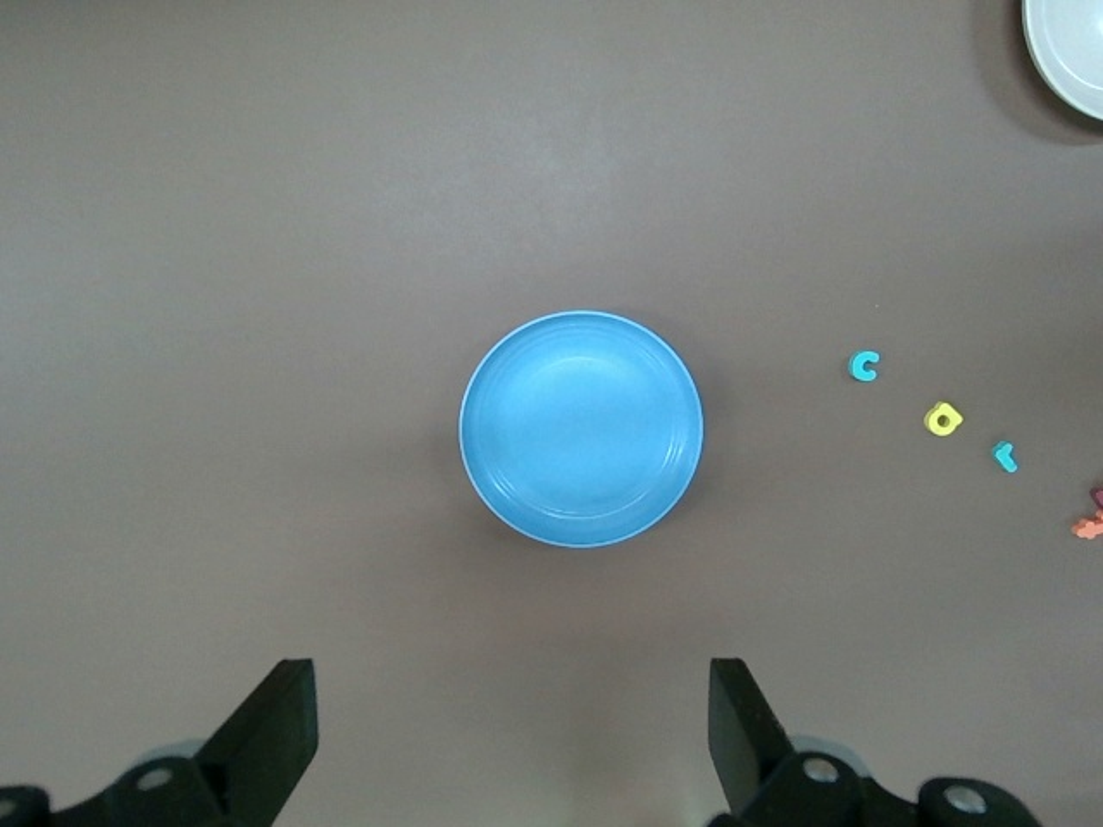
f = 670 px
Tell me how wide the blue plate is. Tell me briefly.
Approximately 19.6 centimeters.
